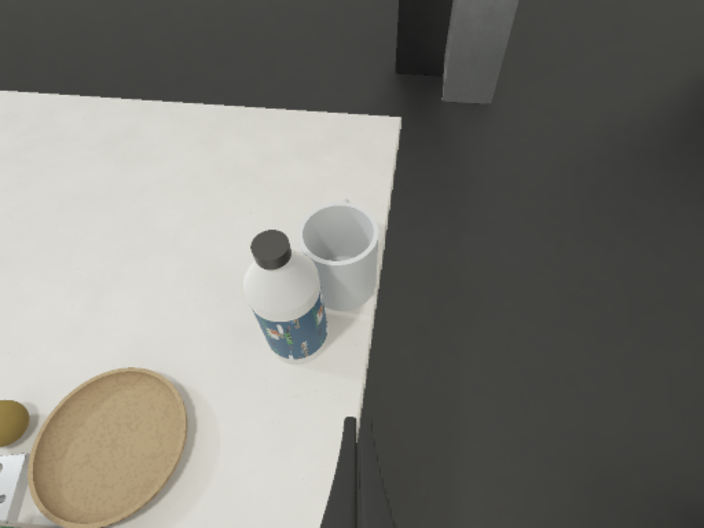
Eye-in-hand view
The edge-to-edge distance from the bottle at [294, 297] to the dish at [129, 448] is 10 centimeters.
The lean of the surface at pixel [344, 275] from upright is 1 degree.
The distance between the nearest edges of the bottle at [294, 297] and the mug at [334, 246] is 1 centimeter.
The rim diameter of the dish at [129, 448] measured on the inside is 13 centimeters.
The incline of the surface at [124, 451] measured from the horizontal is 0 degrees.
